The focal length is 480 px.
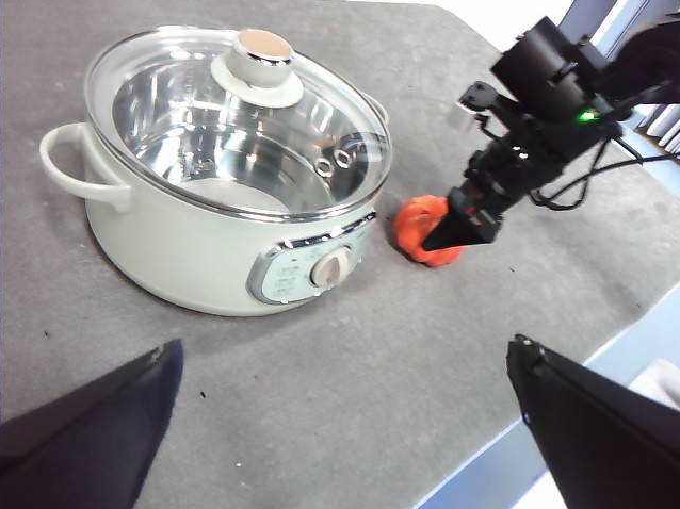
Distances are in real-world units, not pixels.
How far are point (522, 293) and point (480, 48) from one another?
700mm

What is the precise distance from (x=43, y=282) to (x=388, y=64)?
26.11 inches

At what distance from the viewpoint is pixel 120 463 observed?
4.00 inches

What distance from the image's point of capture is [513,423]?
44.0cm

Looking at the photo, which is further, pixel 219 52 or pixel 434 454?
pixel 219 52

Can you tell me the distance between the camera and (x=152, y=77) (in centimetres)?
41.2

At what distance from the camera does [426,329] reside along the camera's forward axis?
482 millimetres

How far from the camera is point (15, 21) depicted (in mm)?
605

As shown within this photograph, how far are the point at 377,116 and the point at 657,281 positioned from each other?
18.86 inches

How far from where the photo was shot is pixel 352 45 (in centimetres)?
85.6

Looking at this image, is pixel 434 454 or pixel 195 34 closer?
pixel 434 454

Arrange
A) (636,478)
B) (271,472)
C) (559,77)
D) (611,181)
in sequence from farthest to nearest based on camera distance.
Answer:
(611,181)
(559,77)
(271,472)
(636,478)

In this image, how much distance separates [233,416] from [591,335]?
41.0 cm

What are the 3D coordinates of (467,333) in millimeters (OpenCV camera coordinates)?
(131, 82, 495)

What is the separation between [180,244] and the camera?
34.2 centimetres

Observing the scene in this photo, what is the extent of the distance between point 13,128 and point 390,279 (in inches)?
16.23

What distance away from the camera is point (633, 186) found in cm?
82.7

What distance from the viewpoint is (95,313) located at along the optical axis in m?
0.392

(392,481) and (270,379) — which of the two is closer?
(392,481)

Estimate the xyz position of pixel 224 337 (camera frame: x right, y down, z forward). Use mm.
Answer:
(-98, 70, 411)

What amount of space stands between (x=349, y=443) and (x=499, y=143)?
28.8cm

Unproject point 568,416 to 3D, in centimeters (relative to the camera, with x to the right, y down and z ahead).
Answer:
(4.9, 3.5, 10.4)

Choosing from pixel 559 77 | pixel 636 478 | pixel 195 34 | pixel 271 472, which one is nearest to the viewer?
pixel 636 478
